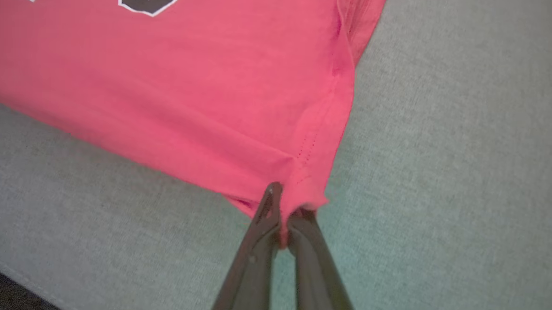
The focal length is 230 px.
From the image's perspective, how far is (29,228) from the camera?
15.7 centimetres

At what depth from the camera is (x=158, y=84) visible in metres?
0.154

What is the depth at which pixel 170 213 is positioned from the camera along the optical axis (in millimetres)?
152

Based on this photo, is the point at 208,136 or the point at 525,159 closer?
the point at 208,136

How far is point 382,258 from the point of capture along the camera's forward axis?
0.475ft

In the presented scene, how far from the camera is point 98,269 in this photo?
0.495 ft

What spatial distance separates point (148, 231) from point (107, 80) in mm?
103

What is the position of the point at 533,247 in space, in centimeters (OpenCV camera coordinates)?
(18.3, 6.6, 14.7)

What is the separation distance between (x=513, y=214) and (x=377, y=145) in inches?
4.31

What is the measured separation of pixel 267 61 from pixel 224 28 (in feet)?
0.128

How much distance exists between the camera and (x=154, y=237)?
151mm

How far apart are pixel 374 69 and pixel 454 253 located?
5.58 inches

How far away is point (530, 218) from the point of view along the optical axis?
0.498 feet

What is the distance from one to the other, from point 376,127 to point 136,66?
168 millimetres

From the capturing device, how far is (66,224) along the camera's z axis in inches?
6.10

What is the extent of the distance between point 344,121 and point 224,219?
9.9 cm

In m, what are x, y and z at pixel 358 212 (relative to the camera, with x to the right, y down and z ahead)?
(0.055, 0.038, 0.150)

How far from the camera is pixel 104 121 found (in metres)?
0.149

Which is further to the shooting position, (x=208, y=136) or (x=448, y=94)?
(x=448, y=94)

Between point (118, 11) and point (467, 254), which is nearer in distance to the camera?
point (467, 254)

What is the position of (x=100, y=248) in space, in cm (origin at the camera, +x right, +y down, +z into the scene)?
(-11.9, 6.3, 15.2)
